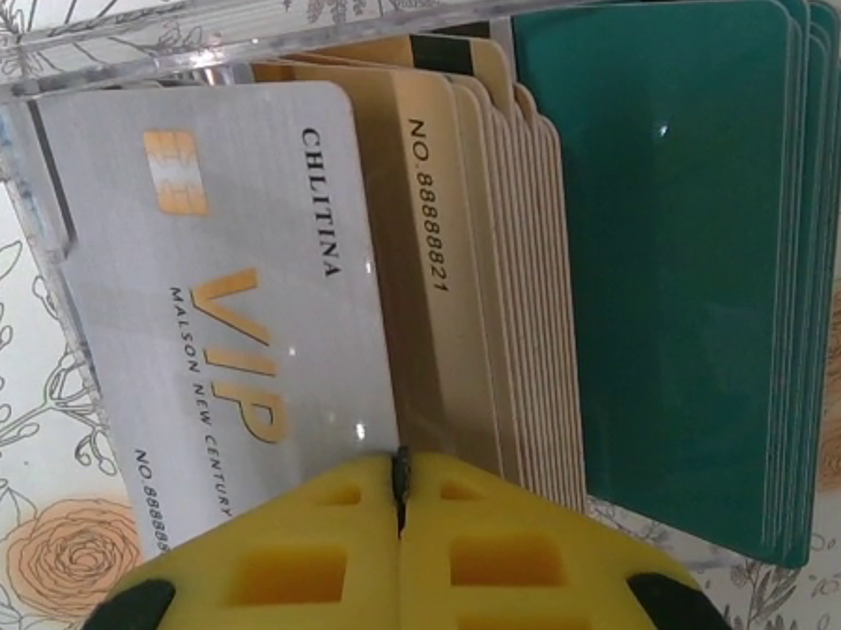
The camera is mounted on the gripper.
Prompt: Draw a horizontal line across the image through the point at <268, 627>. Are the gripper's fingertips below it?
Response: no

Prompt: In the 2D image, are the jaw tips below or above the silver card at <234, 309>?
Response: below

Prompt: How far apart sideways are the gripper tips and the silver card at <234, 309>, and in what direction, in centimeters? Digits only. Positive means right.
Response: -2.2

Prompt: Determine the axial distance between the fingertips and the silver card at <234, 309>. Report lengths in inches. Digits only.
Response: 0.6

